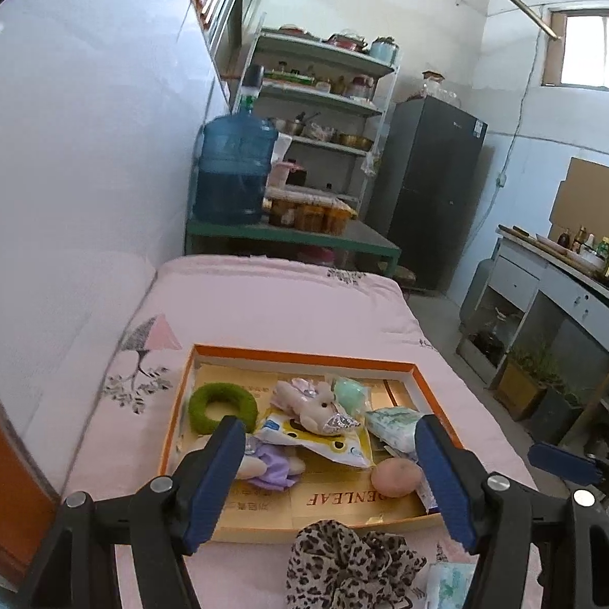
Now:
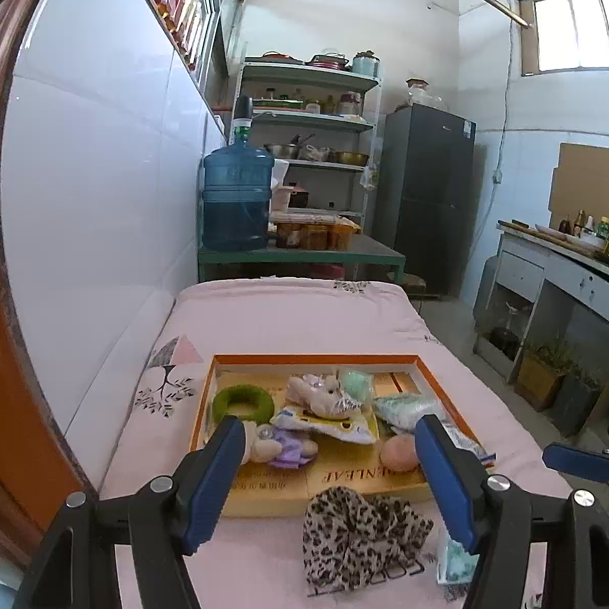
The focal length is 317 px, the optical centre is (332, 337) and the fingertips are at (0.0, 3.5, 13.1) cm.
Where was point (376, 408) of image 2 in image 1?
[370, 423]
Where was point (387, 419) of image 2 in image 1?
[381, 437]
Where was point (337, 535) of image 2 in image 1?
[327, 576]
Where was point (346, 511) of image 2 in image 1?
[338, 549]
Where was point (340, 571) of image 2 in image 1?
out of view
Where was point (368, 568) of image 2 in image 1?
out of view
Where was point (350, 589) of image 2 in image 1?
out of view
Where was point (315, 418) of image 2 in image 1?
[304, 432]
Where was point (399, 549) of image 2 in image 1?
[391, 588]
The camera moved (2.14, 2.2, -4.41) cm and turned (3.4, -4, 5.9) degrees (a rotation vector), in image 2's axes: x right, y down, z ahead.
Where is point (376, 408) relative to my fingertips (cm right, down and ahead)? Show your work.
Same point in image 1: (370, 423)
Lens distortion: small
With the camera's turn undone = (370, 423) rotated by (-3.4, 4, -5.9) degrees = (403, 439)
Parallax in y = 439 - 408 = 31 px
Pixels from centre = 439 - 337 = 102 px
Depth = (focal length · move down - pixels from centre · move ahead) / parallax = (317 · 2.2 - 102 · (-4.41)) / 31 = (697.4 - (-449.82)) / 31 = 1147.22 / 31 = 37.0 cm
Right of the camera ≈ 5.3 cm
Down from the camera ≈ 8.5 cm
Offset = (right, down, depth) - fingertips = (5.3, 8.5, 37.0) - (0.0, 3.5, 13.1) = (5.3, 5.0, 23.9) cm
Between the fingers? no
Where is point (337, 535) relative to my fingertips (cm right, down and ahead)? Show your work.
Same point in image 1: (327, 576)
Lens distortion: too large to triangulate
Depth ≈ 20.2 cm
Right of the camera ≈ 0.3 cm
Down from the camera ≈ 14.7 cm
Offset = (right, down, depth) - fingertips = (0.3, 14.7, 20.2) - (0.0, 3.5, 13.1) = (0.3, 11.2, 7.1) cm
Between the fingers? no
